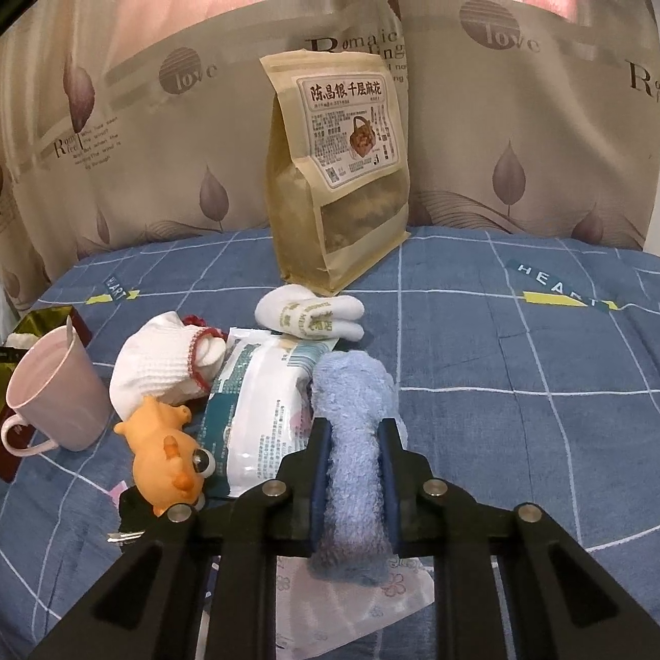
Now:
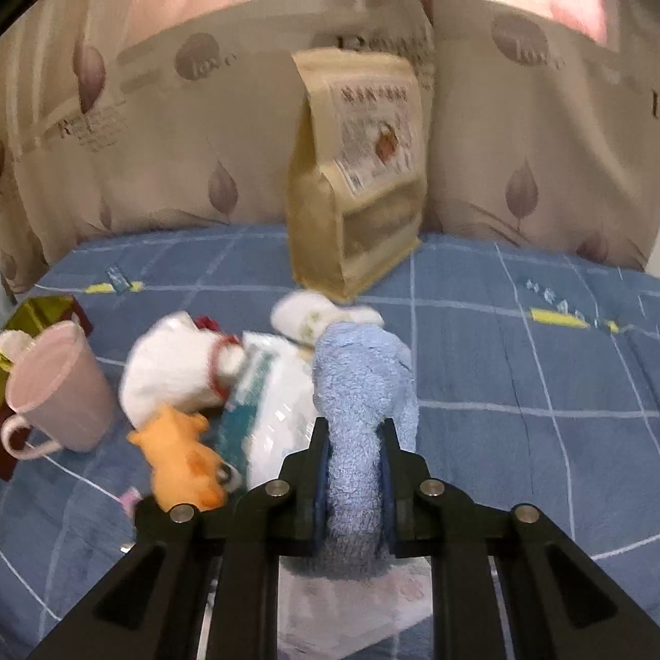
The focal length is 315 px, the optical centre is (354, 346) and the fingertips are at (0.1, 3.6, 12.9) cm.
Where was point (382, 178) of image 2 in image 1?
[360, 170]
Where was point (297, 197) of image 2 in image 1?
[277, 195]
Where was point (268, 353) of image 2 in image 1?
[250, 344]
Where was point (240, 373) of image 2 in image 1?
[222, 365]
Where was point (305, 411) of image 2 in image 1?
[283, 397]
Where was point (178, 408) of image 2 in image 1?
[162, 399]
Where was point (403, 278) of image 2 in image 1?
[391, 270]
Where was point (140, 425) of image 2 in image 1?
[126, 416]
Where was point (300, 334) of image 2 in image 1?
[280, 323]
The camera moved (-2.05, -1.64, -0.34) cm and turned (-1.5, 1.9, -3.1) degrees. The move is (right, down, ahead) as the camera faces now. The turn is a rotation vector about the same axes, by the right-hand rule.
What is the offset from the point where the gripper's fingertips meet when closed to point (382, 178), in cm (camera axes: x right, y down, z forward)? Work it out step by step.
Same point in image 1: (360, 170)
Lens distortion: large, but it mostly cancels out here
Without the rotation = (360, 170) rotated by (1.5, -1.9, 3.1) degrees = (359, 159)
Disparity in x = 359 - 382 = -23 px
Pixels from centre = 359 - 354 = 5 px
Depth = (focal length × move right - pixels from centre × move ahead) / disparity = (315 × (-2.05) - 5 × (-0.34)) / (-23) = (-645.75 - (-1.7)) / (-23) = -644.05 / (-23) = 28.0 cm
Right of the camera ≈ 2.7 cm
Down from the camera ≈ -16.7 cm
From the fingertips = (right, down, depth) - fingertips = (2.7, -16.7, 28.0) - (0.1, 3.6, 12.9) = (2.6, -20.3, 15.1) cm
Is that point where the fingertips would close? no
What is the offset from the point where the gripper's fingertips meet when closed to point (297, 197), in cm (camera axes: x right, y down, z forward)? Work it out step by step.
Same point in image 1: (277, 195)
Lens distortion: too large to triangulate
Estimated depth ≈ 26.1 cm
Right of the camera ≈ -5.2 cm
Down from the camera ≈ -13.6 cm
From the fingertips = (right, down, depth) - fingertips = (-5.2, -13.6, 26.1) - (0.1, 3.6, 12.9) = (-5.3, -17.2, 13.2) cm
Is that point where the fingertips would close? no
